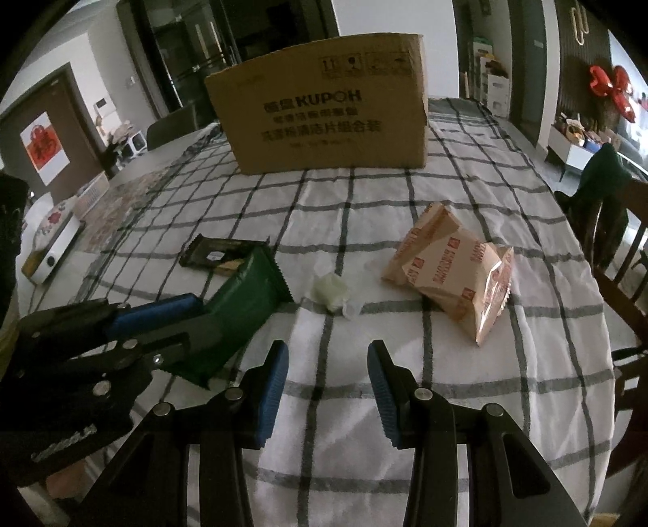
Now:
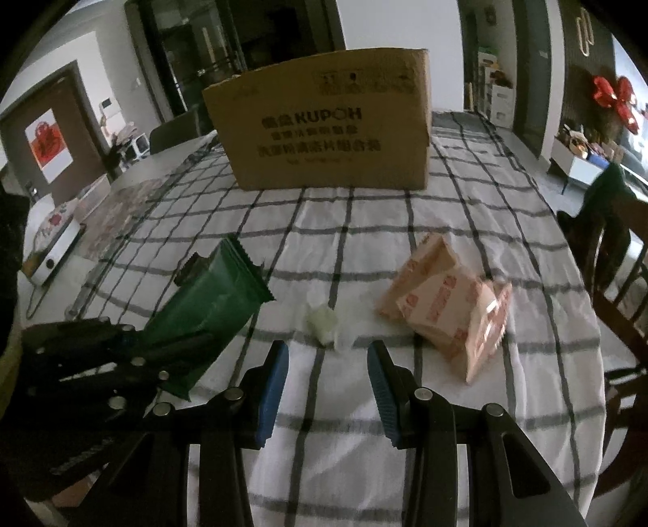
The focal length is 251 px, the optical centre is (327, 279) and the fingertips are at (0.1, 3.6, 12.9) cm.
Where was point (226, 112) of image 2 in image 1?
[229, 98]
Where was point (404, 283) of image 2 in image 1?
[409, 249]
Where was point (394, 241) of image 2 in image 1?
[397, 215]
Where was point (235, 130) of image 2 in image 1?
[239, 116]
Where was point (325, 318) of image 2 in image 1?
[332, 285]
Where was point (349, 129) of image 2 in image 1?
[349, 110]
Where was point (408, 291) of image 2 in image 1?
[413, 256]
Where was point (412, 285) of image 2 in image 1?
[416, 250]
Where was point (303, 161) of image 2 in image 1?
[305, 144]
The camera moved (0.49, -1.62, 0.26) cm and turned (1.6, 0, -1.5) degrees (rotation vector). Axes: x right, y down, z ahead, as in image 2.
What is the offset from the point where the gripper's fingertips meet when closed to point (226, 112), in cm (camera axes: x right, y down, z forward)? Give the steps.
Match in image 1: (229, 98)
Lens distortion: too large to triangulate
Estimated depth ≈ 20.8 cm
Right of the camera ≈ -10.8 cm
Down from the camera ≈ -17.9 cm
Offset = (right, down, depth) − fingertips = (-10.8, -17.9, 20.8) − (0.1, 3.6, 12.9) = (-10.9, -21.5, 7.9) cm
Between the fingers? no
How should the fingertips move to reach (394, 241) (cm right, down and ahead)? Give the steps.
Match in image 1: (397, 215)
Lens distortion: too large to triangulate
Estimated depth ≈ 20.0 cm
Right of the camera ≈ 5.5 cm
Down from the camera ≈ -3.1 cm
Offset = (right, down, depth) − fingertips = (5.5, -3.1, 20.0) − (0.1, 3.6, 12.9) = (5.4, -6.7, 7.1) cm
Between the fingers? no
